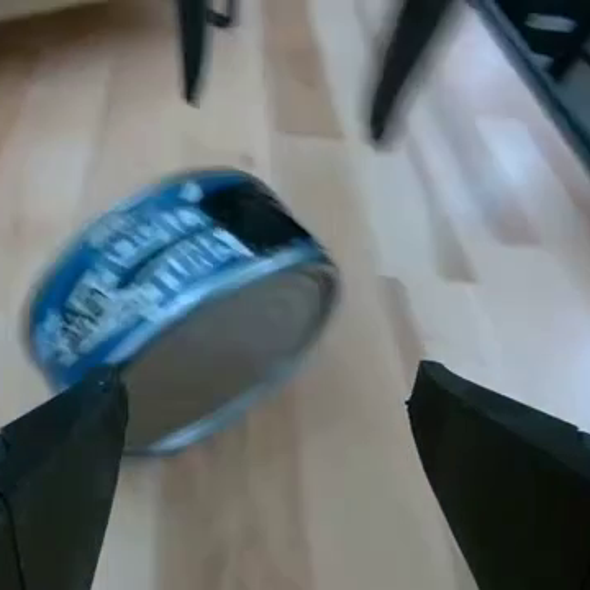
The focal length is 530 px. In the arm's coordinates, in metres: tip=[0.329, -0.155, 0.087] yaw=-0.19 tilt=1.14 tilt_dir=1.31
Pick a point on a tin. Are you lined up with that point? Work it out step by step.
Tin: pixel (179, 304)
Spot straight below the gripper: (216, 528)
Offset right in the image ~ -0.019 m
Offset up in the image ~ 0.014 m
Image right, in the arm's axes = (cos(yaw), sin(yaw)) = (cos(-0.19), sin(-0.19)) = (0.982, -0.189)
Image up, in the arm's axes = (-sin(yaw), cos(yaw)) = (0.189, 0.982)
Move = offset right * image right + offset up * image up = -0.019 * (0.982, -0.189) + 0.014 * (0.189, 0.982) = (-0.016, 0.017) m
Goal = tip + move = (0.329, -0.155) + (-0.016, 0.017) = (0.313, -0.138) m
Length of the move = sqrt((-0.016)**2 + 0.017**2) = 0.023 m
Lined up (within 0.02 m)? 0.023 >= 0.02, so no
